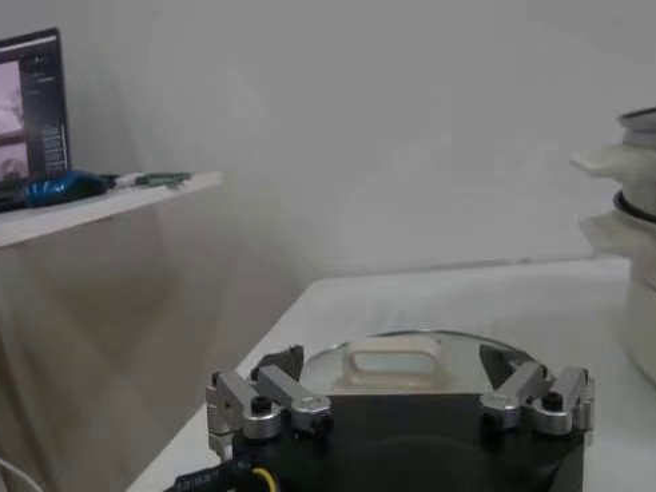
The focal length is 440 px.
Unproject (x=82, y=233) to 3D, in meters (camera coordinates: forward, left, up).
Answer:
(0.908, 0.480, 0.025)

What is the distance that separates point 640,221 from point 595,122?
34.9 centimetres

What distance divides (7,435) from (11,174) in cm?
69.3

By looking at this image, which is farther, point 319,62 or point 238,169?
point 238,169

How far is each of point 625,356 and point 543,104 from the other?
374mm

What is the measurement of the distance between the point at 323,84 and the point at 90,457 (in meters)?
1.024

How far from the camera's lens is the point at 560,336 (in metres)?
0.438

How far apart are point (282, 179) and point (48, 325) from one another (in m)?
0.652

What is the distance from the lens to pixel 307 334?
0.552 m

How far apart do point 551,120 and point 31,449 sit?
1.357 metres

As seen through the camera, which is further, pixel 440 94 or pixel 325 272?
pixel 325 272

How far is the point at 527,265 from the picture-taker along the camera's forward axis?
651mm

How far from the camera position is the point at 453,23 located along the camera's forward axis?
23.78 inches

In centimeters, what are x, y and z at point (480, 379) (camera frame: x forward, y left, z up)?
(39.4, -14.2, -12.3)

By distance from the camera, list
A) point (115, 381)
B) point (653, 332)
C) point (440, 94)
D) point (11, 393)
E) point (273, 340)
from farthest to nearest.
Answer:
point (11, 393) > point (115, 381) > point (440, 94) > point (273, 340) > point (653, 332)

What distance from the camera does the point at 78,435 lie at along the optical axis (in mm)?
1083

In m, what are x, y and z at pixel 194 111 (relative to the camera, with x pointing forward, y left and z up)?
(0.763, 0.223, 0.225)

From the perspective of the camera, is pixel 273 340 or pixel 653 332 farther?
pixel 273 340

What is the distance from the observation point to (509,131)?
2.036 ft

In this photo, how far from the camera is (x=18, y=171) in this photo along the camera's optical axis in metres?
0.739

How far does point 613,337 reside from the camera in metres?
0.415

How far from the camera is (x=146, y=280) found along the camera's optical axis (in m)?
0.891

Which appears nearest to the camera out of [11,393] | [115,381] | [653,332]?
[653,332]
